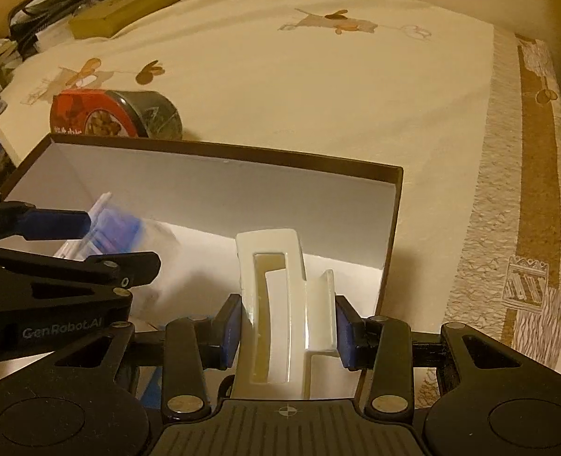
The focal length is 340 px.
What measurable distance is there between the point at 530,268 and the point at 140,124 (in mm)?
395

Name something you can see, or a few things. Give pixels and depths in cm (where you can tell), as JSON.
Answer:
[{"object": "white plastic holder", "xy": [274, 270], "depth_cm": 14.5}, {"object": "floss-pick box", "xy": [124, 223]}]

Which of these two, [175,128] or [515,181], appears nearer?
[515,181]

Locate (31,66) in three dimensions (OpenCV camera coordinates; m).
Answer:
(-0.842, -0.535, 0.863)

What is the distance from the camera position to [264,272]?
0.144 metres

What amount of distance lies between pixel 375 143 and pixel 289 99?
0.151 meters

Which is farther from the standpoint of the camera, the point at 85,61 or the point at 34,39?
the point at 34,39

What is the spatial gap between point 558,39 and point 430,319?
737mm

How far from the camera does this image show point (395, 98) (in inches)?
17.17

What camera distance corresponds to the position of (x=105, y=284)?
13.5 centimetres

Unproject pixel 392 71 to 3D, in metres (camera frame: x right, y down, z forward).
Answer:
(0.172, -0.241, 0.481)

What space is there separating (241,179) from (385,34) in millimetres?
513

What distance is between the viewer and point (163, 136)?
353 millimetres

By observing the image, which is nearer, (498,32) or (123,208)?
(123,208)

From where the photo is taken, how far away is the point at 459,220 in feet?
0.994

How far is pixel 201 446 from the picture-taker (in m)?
0.048

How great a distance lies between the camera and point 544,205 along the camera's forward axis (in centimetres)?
28.8

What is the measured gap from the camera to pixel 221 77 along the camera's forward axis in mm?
539
